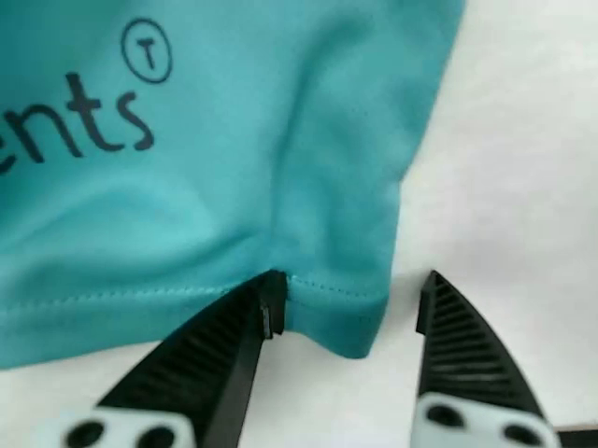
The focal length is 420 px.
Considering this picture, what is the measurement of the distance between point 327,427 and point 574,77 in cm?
13.5

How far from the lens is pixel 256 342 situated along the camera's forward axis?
0.374ft

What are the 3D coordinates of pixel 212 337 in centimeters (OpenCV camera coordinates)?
(-2.1, 2.7, 10.1)

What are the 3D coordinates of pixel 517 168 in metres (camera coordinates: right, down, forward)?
(0.060, -0.015, 0.117)

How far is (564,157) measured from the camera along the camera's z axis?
11.5 centimetres

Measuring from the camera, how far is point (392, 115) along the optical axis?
0.109 meters

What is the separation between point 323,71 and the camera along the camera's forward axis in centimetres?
10.7

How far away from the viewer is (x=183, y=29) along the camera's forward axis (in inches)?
4.06

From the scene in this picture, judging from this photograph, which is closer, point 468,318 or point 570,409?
point 468,318

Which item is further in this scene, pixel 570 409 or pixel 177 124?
pixel 570 409

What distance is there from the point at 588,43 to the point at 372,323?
95 mm

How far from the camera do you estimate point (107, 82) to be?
0.355 feet

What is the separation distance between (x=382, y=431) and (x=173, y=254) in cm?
10.0

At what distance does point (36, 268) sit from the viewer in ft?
0.416

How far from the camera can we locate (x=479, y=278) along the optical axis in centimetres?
13.0

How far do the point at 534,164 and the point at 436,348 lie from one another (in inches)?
2.34

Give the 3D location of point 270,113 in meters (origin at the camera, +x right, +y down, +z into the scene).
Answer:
(-0.007, -0.029, 0.112)

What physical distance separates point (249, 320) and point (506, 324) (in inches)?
3.30

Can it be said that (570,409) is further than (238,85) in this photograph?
Yes

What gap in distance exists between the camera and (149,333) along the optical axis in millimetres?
138
